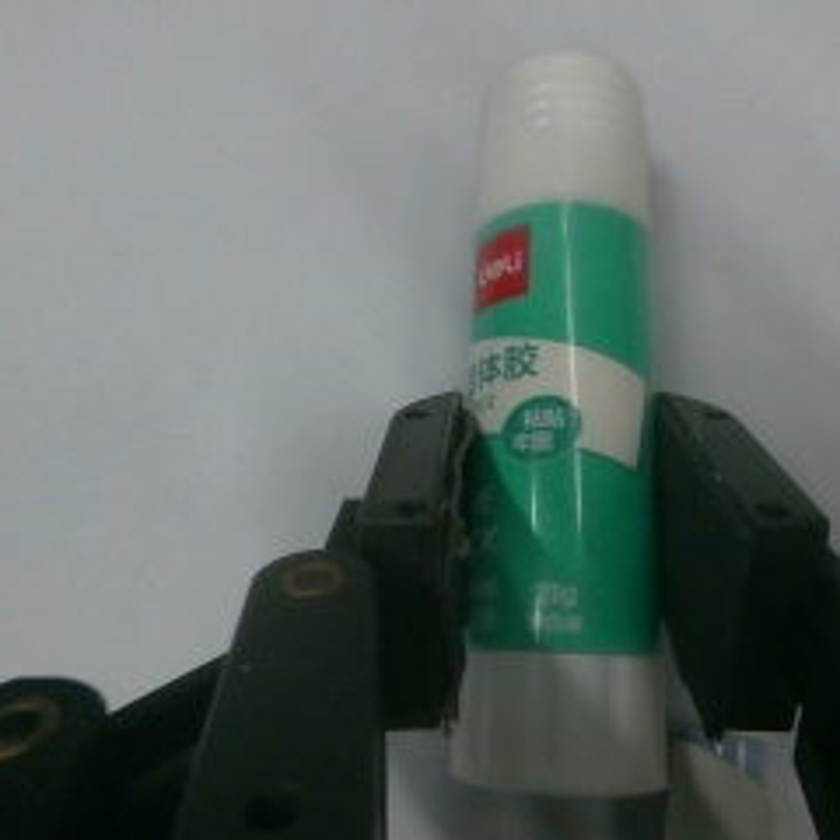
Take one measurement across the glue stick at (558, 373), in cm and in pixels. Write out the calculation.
True size ≈ 8.3 cm
Edges: (558, 57), (558, 792)
Size in pixels = 792 − 57 = 735 px
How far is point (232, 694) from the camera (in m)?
0.054
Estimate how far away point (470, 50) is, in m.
0.137
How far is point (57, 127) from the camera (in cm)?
13.3
